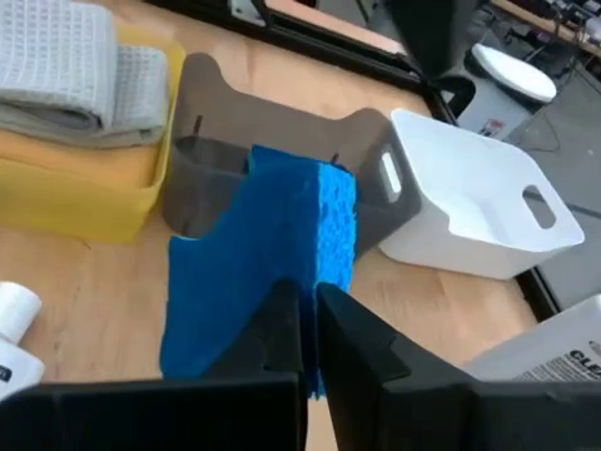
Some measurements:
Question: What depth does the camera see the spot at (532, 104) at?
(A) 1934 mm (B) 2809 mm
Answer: (A) 1934 mm

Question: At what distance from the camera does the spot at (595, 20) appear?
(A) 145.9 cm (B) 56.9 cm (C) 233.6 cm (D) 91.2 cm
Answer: (C) 233.6 cm

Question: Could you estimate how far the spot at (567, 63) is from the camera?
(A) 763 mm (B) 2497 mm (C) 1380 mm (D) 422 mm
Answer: (B) 2497 mm

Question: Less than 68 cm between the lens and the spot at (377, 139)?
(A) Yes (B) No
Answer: (A) Yes

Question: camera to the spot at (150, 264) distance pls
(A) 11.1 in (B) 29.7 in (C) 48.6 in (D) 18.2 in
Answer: (A) 11.1 in

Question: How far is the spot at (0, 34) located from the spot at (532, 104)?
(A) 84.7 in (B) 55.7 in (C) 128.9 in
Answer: (A) 84.7 in

